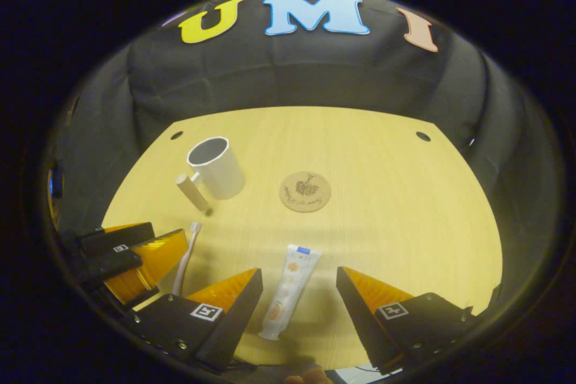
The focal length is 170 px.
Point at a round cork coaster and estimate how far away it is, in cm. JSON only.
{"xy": [306, 190], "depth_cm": 31.5}
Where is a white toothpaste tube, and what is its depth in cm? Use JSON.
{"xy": [301, 256], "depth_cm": 22.1}
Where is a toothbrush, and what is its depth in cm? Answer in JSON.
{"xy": [194, 228], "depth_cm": 25.6}
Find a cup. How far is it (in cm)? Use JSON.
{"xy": [216, 151], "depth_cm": 27.1}
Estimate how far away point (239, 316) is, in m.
0.080
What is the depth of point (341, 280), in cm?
13.9
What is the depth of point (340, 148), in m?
0.392
